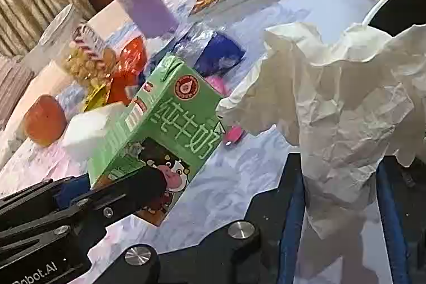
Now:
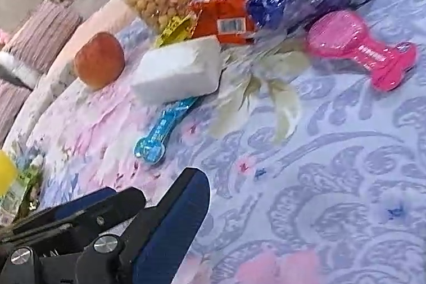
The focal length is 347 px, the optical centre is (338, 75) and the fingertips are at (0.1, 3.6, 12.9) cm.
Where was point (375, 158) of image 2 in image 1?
[219, 198]
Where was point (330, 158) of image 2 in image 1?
[191, 199]
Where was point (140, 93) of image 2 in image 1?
[69, 153]
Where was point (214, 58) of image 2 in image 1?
[118, 122]
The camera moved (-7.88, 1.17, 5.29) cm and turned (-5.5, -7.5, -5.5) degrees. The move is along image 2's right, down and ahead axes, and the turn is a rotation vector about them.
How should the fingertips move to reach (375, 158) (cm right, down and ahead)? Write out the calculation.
Same point in image 1: (219, 198)
Lens distortion: too large to triangulate
Depth ~ 18.0 cm
Right of the camera = (x - centre x) * depth / focal length = (375 - 338) * 18.0 / 347 = 1.9 cm
Down from the camera = (y - centre y) * depth / focal length = (158 - 75) * 18.0 / 347 = 4.3 cm
From the fingertips = (right, down, depth) - fingertips = (1.9, 4.3, 18.0) - (0.1, 3.6, 12.9) = (1.8, 0.7, 5.1) cm
Between the fingers? no
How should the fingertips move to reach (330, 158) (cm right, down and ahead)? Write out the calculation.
Same point in image 1: (191, 199)
Lens distortion: too large to triangulate
Depth ~ 19.2 cm
Right of the camera = (x - centre x) * depth / focal length = (330 - 338) * 19.2 / 347 = -0.4 cm
Down from the camera = (y - centre y) * depth / focal length = (158 - 75) * 19.2 / 347 = 4.6 cm
From the fingertips = (right, down, depth) - fingertips = (-0.4, 4.6, 19.2) - (0.1, 3.6, 12.9) = (-0.5, 1.0, 6.3) cm
Between the fingers? no
